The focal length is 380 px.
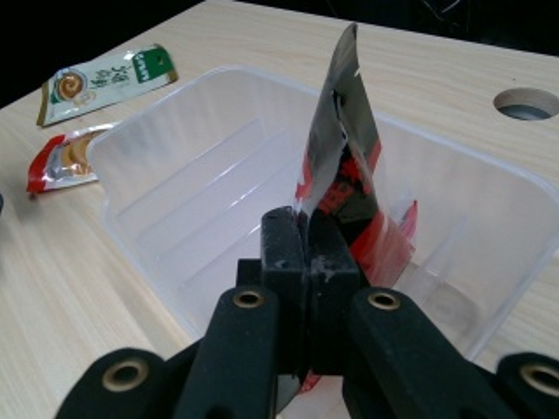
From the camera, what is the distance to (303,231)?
95 mm

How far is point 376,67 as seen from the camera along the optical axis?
42.1cm

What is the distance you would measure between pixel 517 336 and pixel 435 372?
7.77 inches

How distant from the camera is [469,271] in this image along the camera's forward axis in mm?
221

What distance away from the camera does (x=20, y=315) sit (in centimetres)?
26.9

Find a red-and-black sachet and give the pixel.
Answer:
(341, 175)

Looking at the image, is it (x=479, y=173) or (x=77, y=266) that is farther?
(x=77, y=266)

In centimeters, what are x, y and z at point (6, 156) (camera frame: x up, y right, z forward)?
(6.3, -32.1, 42.4)

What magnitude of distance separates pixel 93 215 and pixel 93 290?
8.3 centimetres

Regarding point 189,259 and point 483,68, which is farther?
point 483,68

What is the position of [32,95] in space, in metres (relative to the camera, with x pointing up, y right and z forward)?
(0.165, -0.356, 0.524)

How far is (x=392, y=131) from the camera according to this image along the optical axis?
0.679 ft

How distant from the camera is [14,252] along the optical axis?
0.314m

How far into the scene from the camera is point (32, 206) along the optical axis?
35.2 centimetres

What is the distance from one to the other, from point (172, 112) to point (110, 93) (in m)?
0.262

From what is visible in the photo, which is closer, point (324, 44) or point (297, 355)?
point (297, 355)

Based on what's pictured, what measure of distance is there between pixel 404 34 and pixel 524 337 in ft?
1.224

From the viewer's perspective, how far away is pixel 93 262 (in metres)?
0.292
